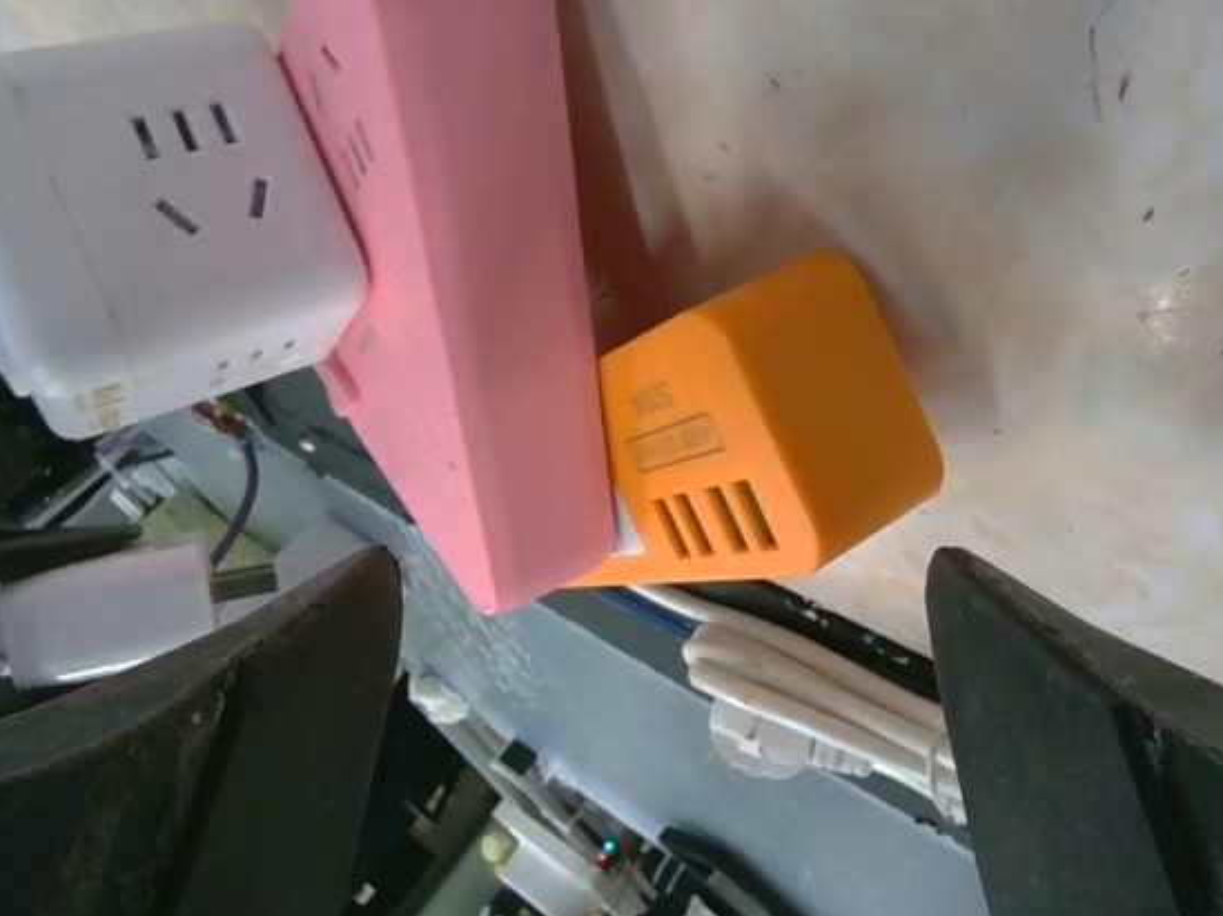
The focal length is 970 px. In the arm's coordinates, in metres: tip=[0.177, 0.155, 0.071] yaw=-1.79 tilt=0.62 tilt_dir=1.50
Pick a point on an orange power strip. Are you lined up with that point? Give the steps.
Orange power strip: at (771, 449)
Going straight down, the gripper lands at: (745, 466)
Offset right in the image ~ 0.004 m
Offset up in the image ~ 0.007 m
Image right, in the arm's axes = (cos(yaw), sin(yaw)) = (cos(-1.79), sin(-1.79)) = (-0.217, -0.976)
Image up, in the arm's axes = (-sin(yaw), cos(yaw)) = (0.976, -0.217)
Move = offset right * image right + offset up * image up = 0.004 * (-0.217, -0.976) + 0.007 * (0.976, -0.217) = (0.006, -0.005) m
New position = tip + move = (0.177, 0.155) + (0.006, -0.005) = (0.183, 0.150) m
Length of the move = sqrt(0.006**2 + (-0.005)**2) = 0.008 m
Lined up (within 0.02 m)? 0.008 < 0.02, so yes
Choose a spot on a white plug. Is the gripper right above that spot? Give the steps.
White plug: at (157, 241)
Going straight down, the gripper lands at: (745, 466)
Offset right in the image ~ -0.097 m
Offset up in the image ~ 0.021 m
Image right, in the arm's axes = (cos(yaw), sin(yaw)) = (cos(-1.79), sin(-1.79)) = (-0.217, -0.976)
Image up, in the arm's axes = (-sin(yaw), cos(yaw)) = (0.976, -0.217)
Move = offset right * image right + offset up * image up = -0.097 * (-0.217, -0.976) + 0.021 * (0.976, -0.217) = (0.042, 0.090) m
New position = tip + move = (0.177, 0.155) + (0.042, 0.090) = (0.219, 0.245) m
Length of the move = sqrt(0.042**2 + 0.090**2) = 0.099 m
Lined up (within 0.02 m)? 0.099 >= 0.02, so no
